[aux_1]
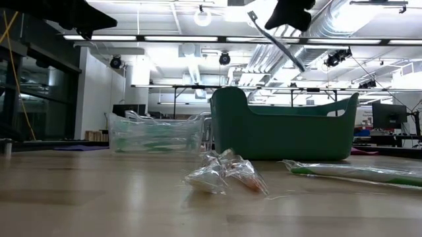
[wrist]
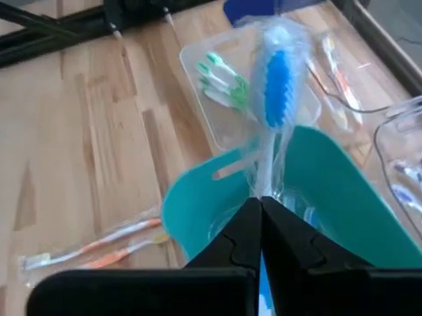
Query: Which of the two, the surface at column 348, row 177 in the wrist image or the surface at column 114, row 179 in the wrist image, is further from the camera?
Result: The surface at column 114, row 179 in the wrist image.
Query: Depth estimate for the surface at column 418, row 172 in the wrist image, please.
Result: 0.336 m.
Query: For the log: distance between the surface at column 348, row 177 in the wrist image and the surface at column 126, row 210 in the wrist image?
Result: 0.288 m.
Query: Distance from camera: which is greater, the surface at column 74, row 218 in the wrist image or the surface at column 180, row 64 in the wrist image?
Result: The surface at column 180, row 64 in the wrist image.
